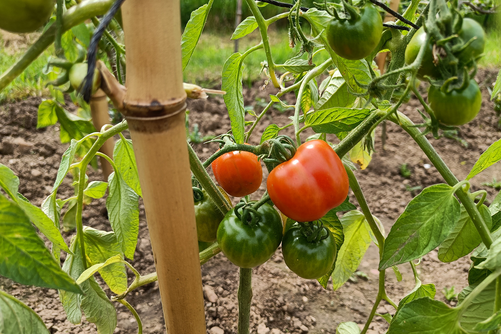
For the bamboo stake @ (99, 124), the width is 0.021m.
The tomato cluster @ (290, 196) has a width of 0.126m.
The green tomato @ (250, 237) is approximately 0.053m in width.
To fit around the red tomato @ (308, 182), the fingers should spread 0.061m.
